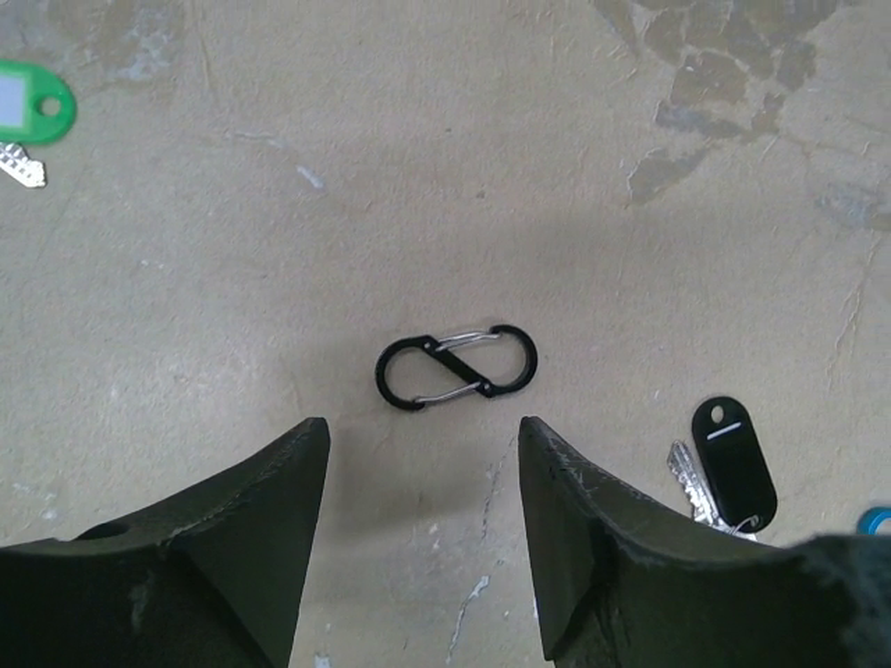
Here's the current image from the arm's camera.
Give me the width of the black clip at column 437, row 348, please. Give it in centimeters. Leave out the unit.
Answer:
1.9
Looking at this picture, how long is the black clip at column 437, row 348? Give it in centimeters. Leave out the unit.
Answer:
5.2
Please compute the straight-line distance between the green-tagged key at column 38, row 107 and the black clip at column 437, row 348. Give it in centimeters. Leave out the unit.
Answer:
13.2
